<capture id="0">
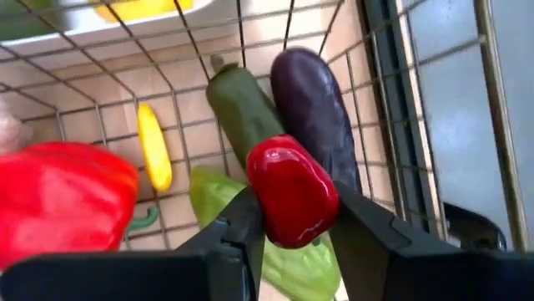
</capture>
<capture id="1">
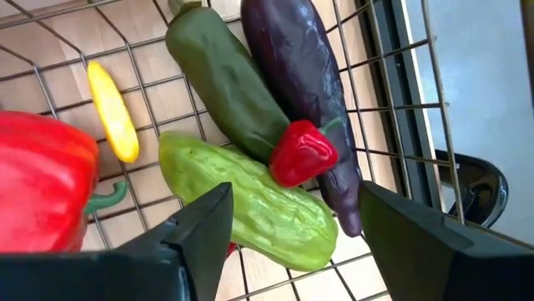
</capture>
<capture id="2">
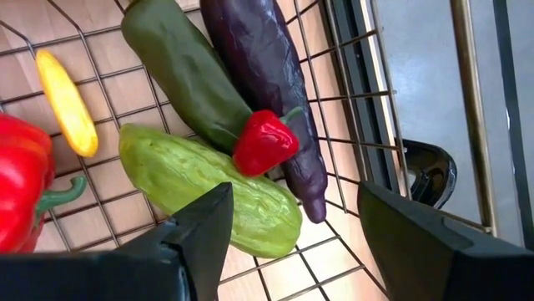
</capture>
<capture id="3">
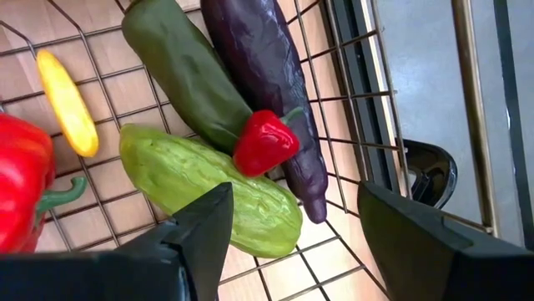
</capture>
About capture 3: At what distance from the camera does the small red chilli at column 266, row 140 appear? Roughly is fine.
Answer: 14 cm
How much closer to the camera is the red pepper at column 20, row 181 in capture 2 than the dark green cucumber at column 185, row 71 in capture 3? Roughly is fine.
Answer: 3 cm
